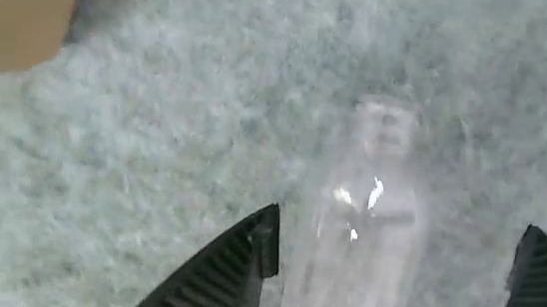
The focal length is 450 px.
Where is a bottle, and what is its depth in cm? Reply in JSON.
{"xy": [357, 249], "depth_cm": 17.6}
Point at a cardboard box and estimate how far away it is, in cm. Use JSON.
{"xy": [27, 32], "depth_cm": 13.3}
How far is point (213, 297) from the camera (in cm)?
9.7
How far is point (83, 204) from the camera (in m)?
0.17
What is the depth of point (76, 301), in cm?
17.9
